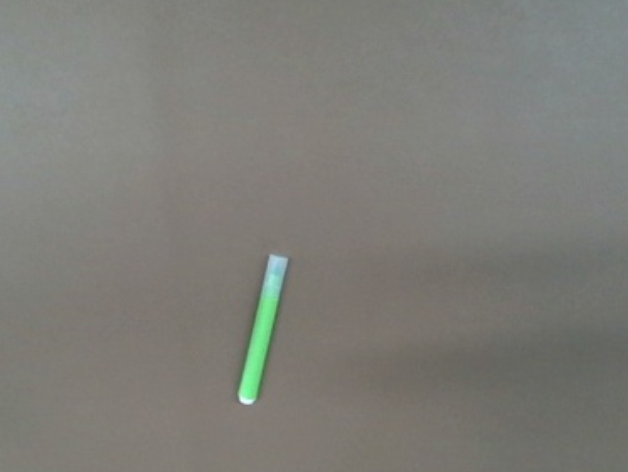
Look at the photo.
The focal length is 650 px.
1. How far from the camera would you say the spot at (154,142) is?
528 mm.
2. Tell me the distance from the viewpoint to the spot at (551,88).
554 mm.
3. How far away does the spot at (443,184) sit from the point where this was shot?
556 mm.
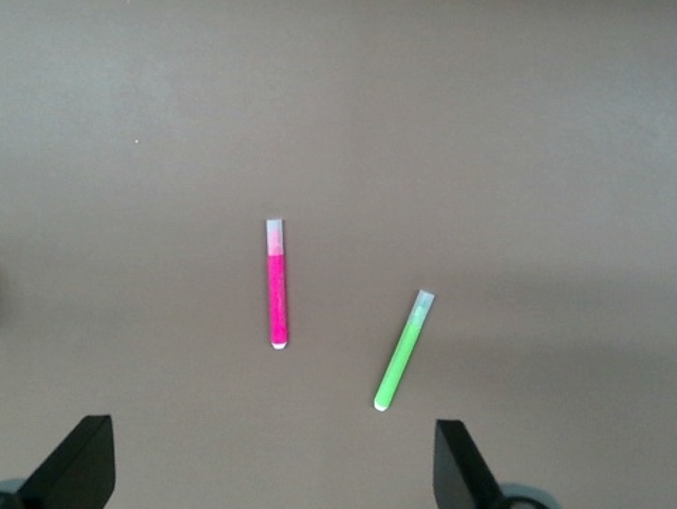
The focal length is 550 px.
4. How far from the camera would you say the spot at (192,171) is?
545 mm.
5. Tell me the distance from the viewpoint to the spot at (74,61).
531 mm.
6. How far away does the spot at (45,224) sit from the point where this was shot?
558 mm.
